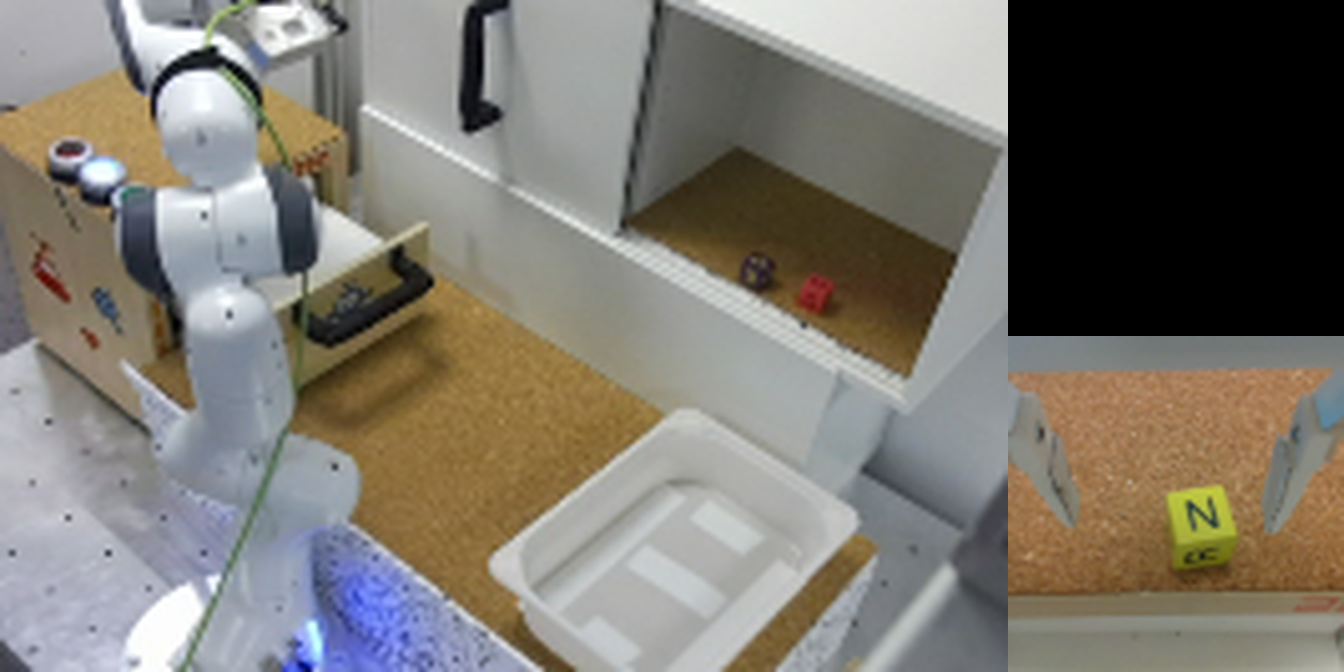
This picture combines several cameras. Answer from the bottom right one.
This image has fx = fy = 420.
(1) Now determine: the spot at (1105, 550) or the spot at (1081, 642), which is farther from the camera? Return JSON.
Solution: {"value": "spot at (1081, 642)"}
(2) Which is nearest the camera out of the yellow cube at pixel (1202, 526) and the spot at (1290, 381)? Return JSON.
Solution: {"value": "yellow cube at pixel (1202, 526)"}
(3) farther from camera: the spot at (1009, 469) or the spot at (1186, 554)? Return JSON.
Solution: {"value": "spot at (1009, 469)"}
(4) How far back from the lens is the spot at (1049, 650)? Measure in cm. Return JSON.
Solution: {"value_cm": 33.4}
